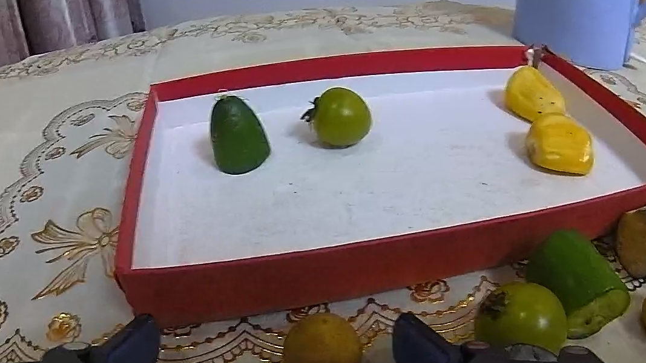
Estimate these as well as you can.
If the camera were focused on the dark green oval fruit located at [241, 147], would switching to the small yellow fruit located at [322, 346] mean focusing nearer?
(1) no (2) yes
2
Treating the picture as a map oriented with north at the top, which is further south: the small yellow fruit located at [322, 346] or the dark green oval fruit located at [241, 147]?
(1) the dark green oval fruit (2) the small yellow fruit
2
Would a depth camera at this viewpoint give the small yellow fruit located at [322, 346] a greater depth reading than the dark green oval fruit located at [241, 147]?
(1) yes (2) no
2
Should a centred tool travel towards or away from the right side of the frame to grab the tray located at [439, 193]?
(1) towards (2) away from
1
